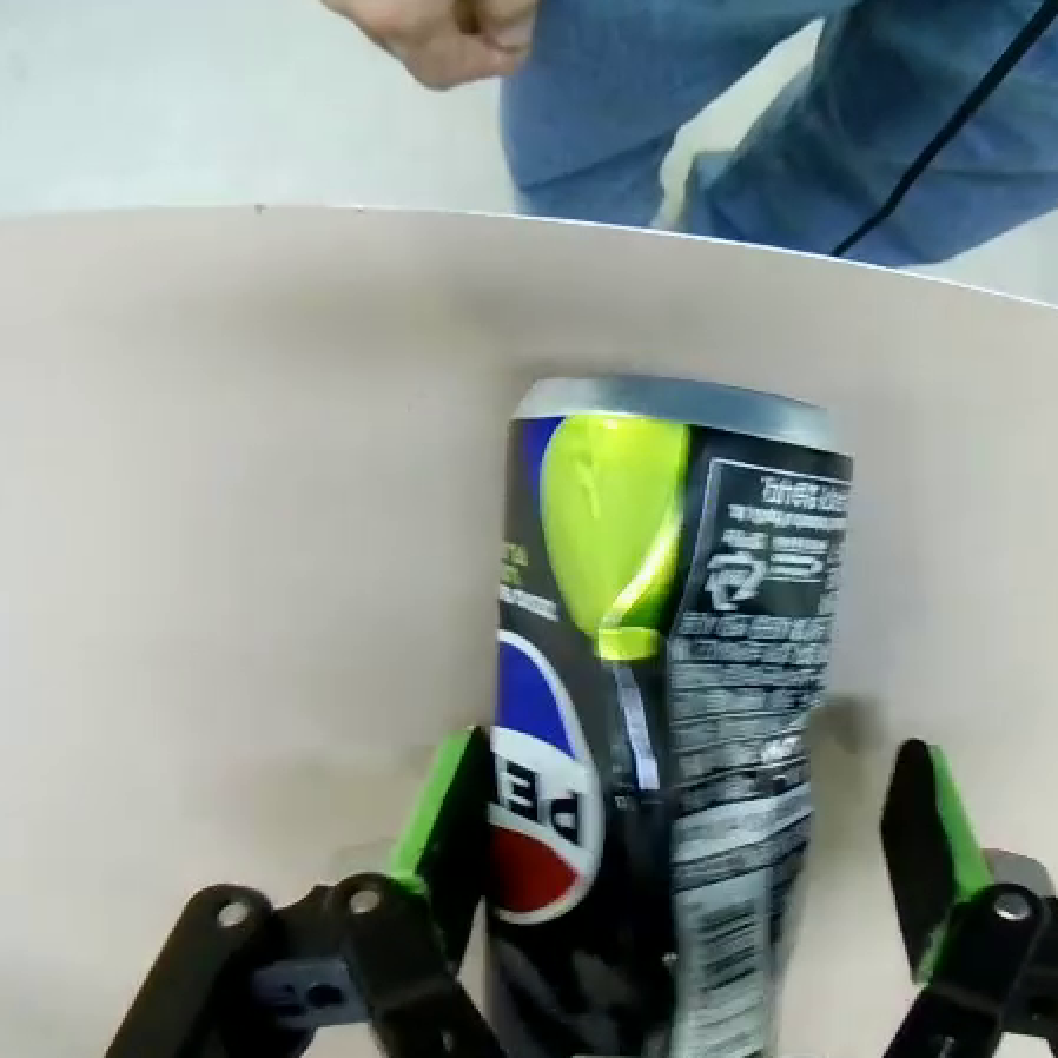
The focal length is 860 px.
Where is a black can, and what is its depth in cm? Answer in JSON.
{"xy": [675, 507], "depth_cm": 10.0}
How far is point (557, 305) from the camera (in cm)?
14.6
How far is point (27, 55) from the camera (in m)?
0.818
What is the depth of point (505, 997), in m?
0.126
